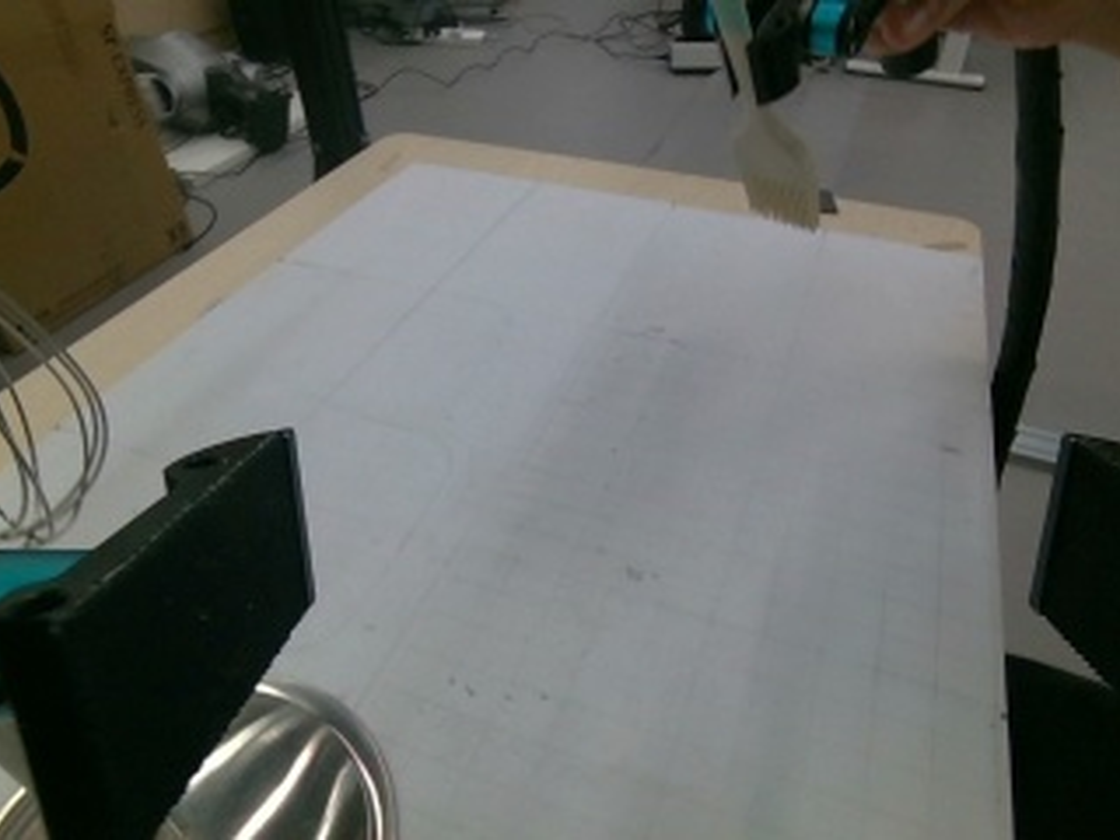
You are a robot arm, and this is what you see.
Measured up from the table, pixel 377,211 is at 0.0 cm.
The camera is 29.1 cm above the table.
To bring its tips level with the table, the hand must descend 21.0 cm.
